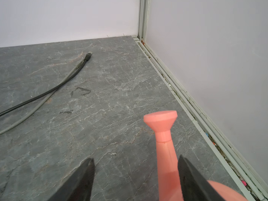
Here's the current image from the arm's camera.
Does aligning the hand with the pink watering can at x=164, y=136 involve moving right? (yes/no)
Answer:
Yes
How much reach is still needed along the approach axis to get level with the pink watering can at x=164, y=136? Use inches. Leave out the unit.
Answer:
1.9
